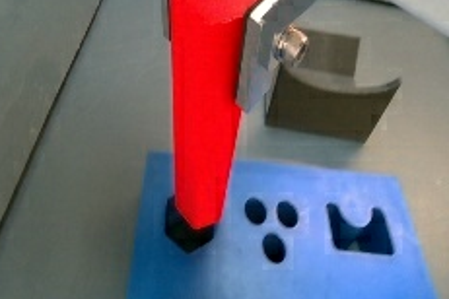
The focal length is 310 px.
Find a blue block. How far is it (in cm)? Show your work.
Position in the image: (325, 265)
Opposite edges: (135, 258), (422, 258)
Size in the image = 422 − 135 = 287 px
Physical size ≈ 22.7 cm
Depth = focal length × physical size / size in the image = 310 × 22.7 / 287 = 24.5 cm
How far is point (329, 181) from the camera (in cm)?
27.1
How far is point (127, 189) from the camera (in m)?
0.313
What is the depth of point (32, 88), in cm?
34.0
